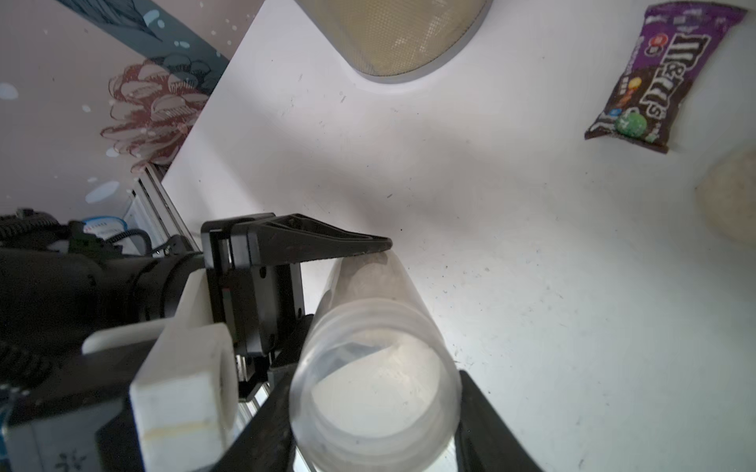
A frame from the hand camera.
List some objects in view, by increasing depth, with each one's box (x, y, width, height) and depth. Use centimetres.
1. purple M&M's candy bag: [585, 2, 162, 151], 22.1 cm
2. beige mesh container: [296, 0, 196, 83], 28.6 cm

